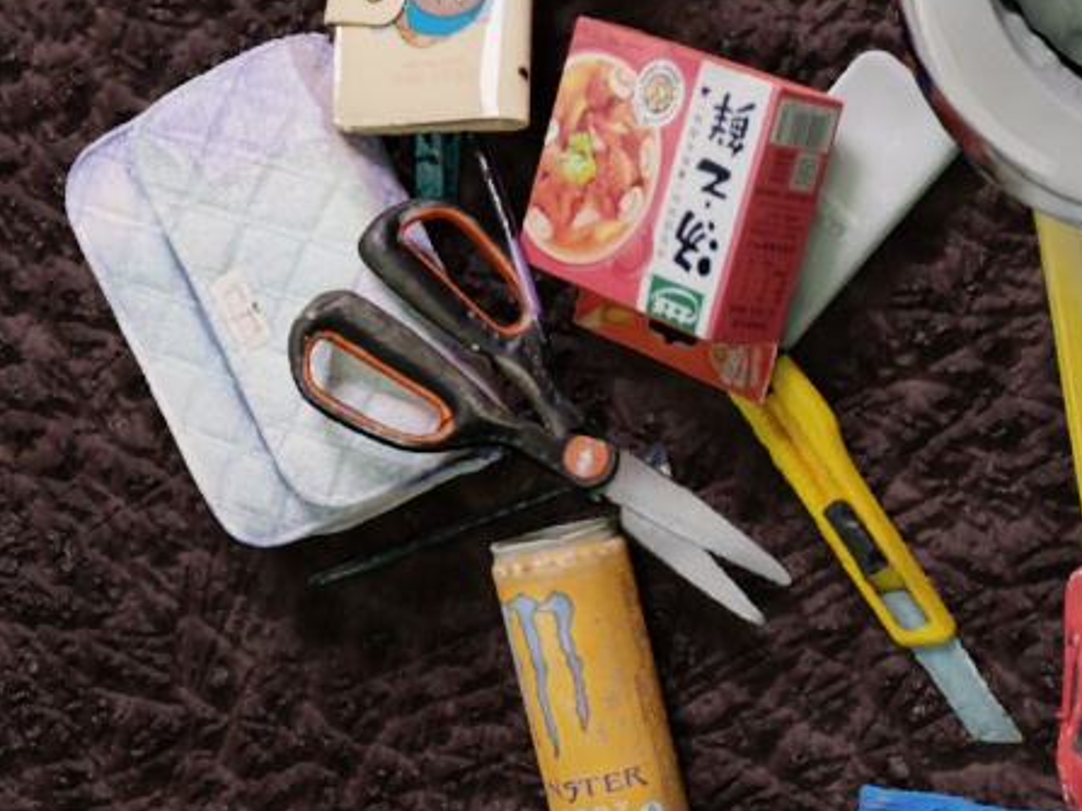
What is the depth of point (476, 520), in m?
0.961
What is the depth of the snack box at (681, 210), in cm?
88.8
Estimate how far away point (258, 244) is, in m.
0.901
